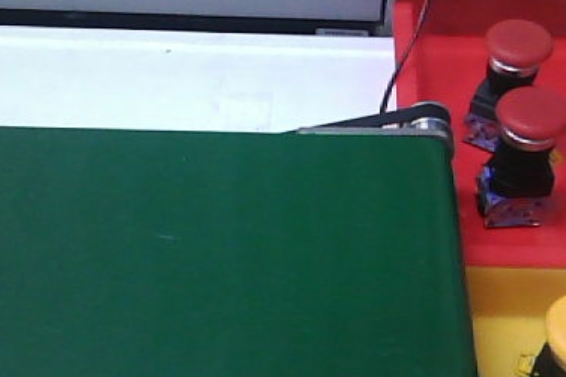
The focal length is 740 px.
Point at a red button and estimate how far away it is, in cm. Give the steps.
Position in the image: (518, 42)
Edges: (488, 44), (551, 44)
Apparent span = 551 - 488 = 63 px
Physical span ~ 3.4 cm
Distance from the camera = focal length * physical span / apparent span = 740 * 3.4 / 63 = 39.9 cm
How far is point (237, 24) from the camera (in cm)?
55.2
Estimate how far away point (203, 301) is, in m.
0.309
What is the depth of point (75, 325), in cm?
30.1
